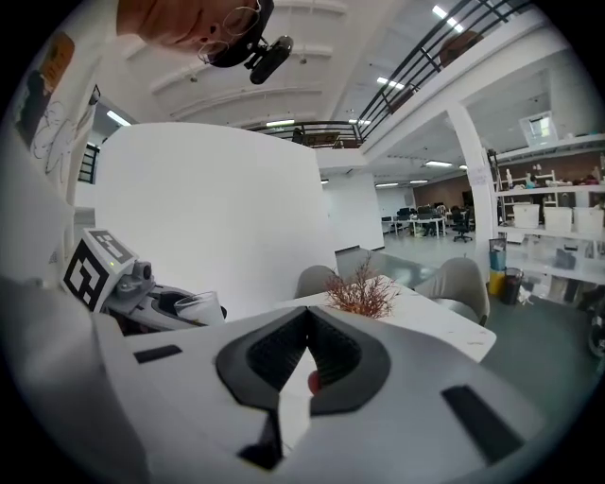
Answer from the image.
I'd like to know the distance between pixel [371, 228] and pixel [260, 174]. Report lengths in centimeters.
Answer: Approx. 434.7 cm
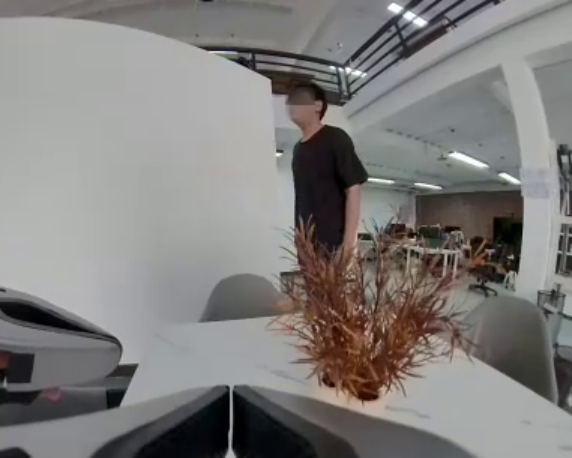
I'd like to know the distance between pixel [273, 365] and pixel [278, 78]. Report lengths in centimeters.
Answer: Approx. 437.9 cm
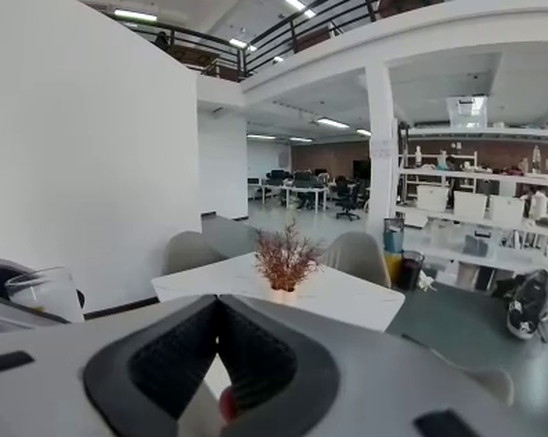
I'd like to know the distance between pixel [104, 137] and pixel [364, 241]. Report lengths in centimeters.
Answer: Approx. 173.1 cm
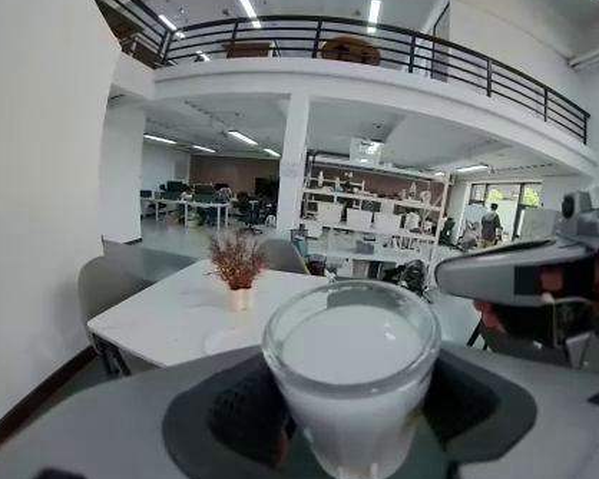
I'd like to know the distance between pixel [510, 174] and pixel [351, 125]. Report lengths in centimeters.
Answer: Approx. 431.5 cm
